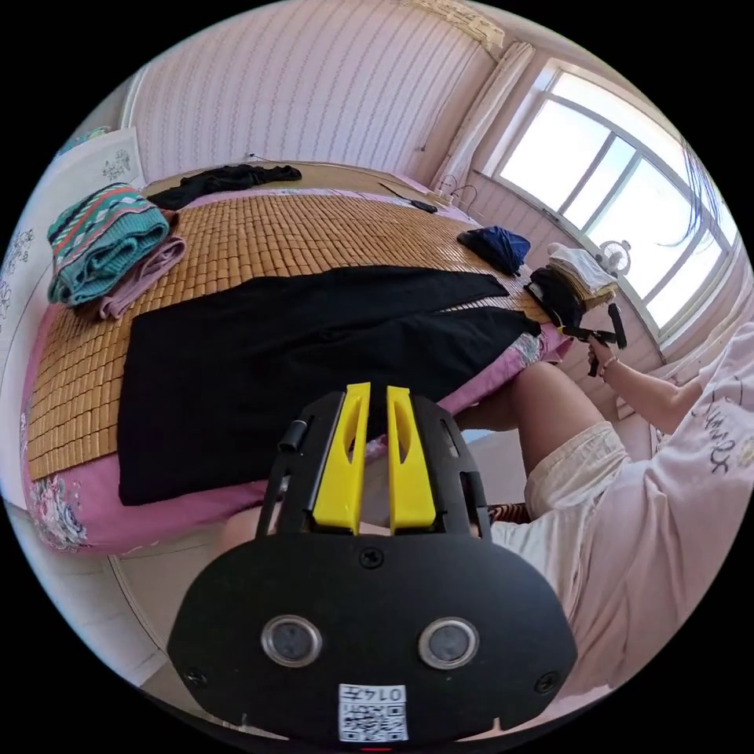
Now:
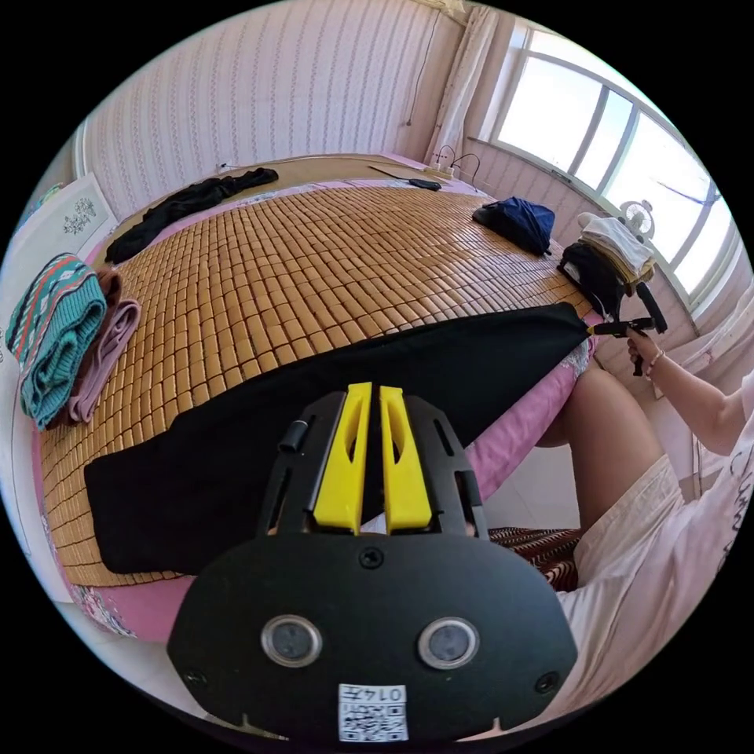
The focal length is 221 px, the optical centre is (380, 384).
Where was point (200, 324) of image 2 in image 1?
[239, 267]
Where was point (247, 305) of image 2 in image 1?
[277, 261]
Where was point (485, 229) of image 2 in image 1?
[465, 249]
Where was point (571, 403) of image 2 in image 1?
[516, 381]
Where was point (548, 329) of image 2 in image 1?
[499, 321]
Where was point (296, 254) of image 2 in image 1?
[315, 238]
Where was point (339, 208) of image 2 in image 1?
[350, 213]
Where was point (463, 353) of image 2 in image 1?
[425, 317]
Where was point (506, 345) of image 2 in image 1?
[460, 320]
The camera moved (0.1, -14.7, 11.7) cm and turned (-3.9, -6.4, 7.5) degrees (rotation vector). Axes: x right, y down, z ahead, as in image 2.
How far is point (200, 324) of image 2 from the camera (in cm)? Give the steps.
Same point in image 1: (239, 267)
Lens distortion: too large to triangulate
Depth ≈ 29.4 cm
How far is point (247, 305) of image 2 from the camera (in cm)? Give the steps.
Same point in image 1: (277, 261)
Lens distortion: too large to triangulate
Depth ≈ 31.9 cm
